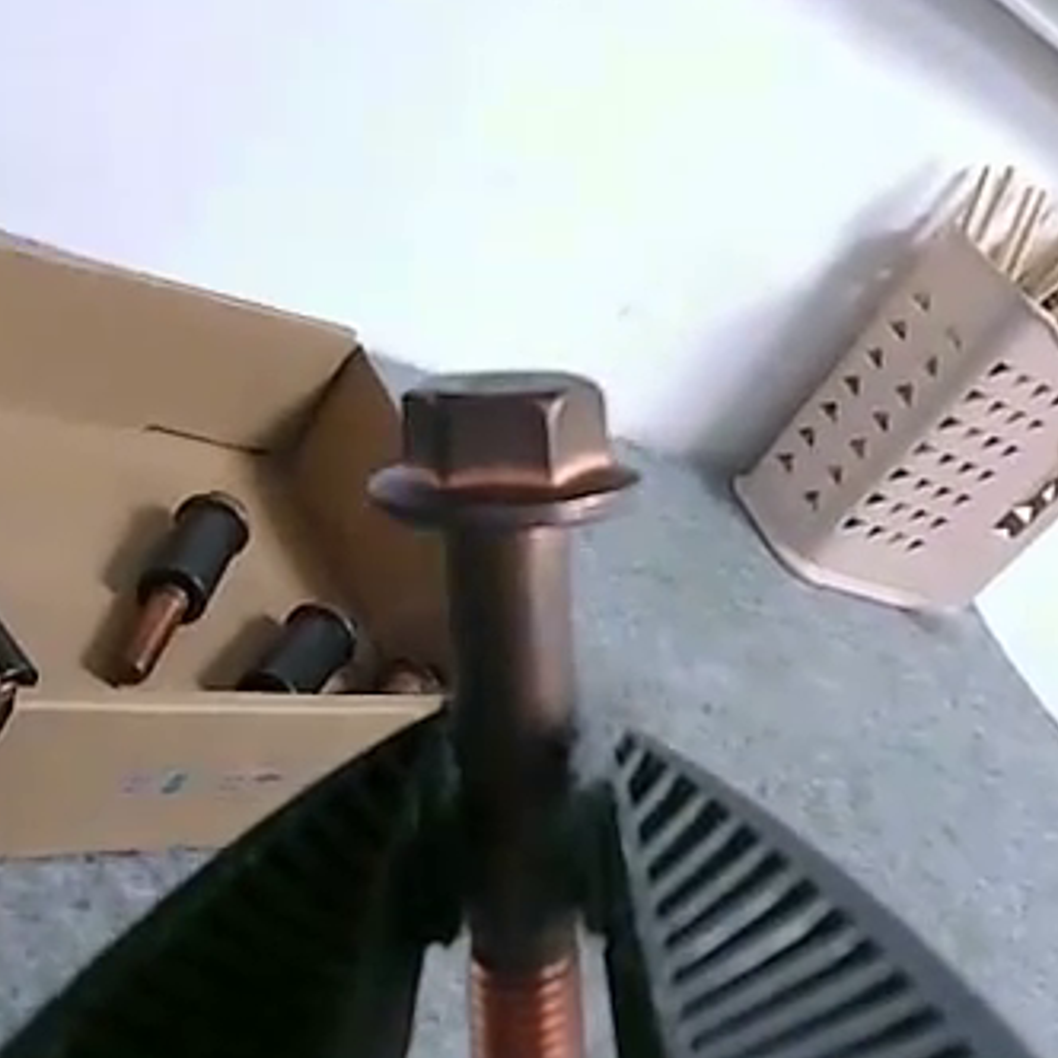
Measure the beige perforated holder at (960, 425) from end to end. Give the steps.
Actual span ≈ 16.2 cm
Endpoints: (845, 589), (1050, 316)
Span in pixels = √((1050 - 845)² + (589 - 316)²) = 341 px
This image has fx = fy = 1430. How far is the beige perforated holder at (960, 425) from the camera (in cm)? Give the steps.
Distance = focal length × actual span / span in pixels = 1430 × 16.2 / 341 = 67.9 cm
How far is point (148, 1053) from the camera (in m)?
0.091
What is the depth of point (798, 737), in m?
0.555
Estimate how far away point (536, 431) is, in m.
0.106
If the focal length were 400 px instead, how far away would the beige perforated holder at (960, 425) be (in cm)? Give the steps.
Distance = focal length × actual span / span in pixels = 400 × 16.2 / 341 = 19.0 cm
